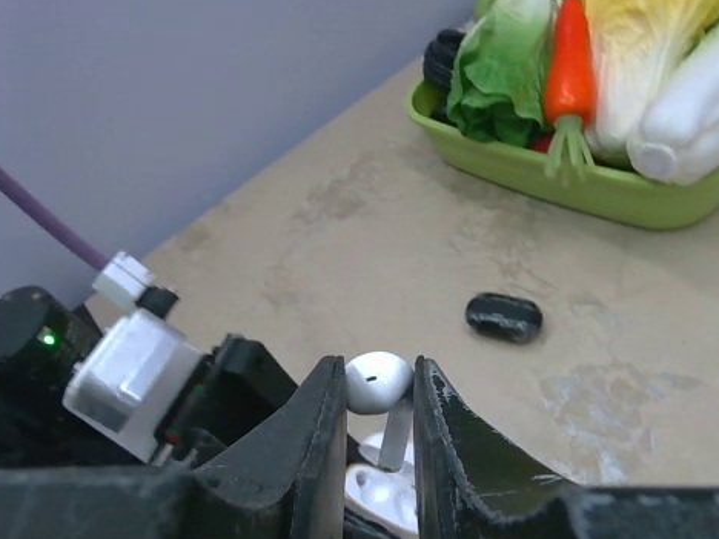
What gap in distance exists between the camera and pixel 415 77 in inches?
33.11

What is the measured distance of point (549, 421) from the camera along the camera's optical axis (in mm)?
447

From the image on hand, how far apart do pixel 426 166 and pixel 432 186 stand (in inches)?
1.50

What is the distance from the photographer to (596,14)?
51.6 centimetres

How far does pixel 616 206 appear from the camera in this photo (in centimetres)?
52.2

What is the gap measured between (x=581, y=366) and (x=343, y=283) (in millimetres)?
251

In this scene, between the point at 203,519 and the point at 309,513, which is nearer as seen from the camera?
the point at 203,519

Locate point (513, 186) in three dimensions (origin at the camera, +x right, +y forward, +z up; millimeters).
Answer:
(156, 609, 84)

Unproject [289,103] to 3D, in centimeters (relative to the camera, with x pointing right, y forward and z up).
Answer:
(-9.3, 82.7, 22.2)

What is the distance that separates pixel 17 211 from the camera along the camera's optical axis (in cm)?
68.4

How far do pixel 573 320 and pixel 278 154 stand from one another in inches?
19.59

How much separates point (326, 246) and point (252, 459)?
0.586 m

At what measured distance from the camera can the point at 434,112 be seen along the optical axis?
660 mm

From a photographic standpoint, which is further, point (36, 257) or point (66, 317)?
point (36, 257)

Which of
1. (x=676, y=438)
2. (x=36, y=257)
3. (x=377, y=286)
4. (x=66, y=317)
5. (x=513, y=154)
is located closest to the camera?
(x=66, y=317)

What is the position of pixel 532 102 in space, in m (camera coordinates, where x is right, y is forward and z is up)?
(0.147, 0.515, 0.143)

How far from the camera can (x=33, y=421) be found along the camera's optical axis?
30.2 centimetres

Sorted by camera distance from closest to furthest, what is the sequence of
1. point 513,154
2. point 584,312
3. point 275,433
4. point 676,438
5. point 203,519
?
point 203,519
point 275,433
point 676,438
point 584,312
point 513,154

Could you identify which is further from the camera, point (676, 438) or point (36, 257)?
point (36, 257)

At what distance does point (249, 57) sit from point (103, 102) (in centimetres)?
18.4

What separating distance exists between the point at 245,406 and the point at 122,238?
0.524m

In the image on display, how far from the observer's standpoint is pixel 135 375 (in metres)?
0.245

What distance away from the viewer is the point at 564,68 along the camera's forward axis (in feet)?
1.670
